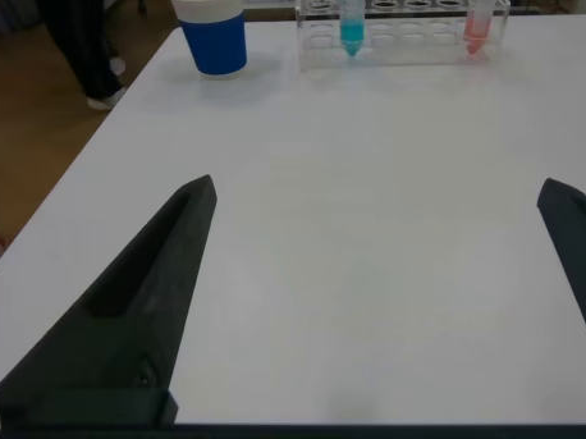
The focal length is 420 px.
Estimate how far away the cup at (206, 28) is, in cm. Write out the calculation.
True size ≈ 6.4 cm
Edges: (183, 30), (243, 26)
Apparent size = √((243 - 183)² + (30 - 26)²) = 60 px
Distance from the camera = focal length × true size / apparent size = 420 × 6.4 / 60 = 44.8 cm
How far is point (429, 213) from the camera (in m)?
0.32
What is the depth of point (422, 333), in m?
0.25
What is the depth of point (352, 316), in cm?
25.4
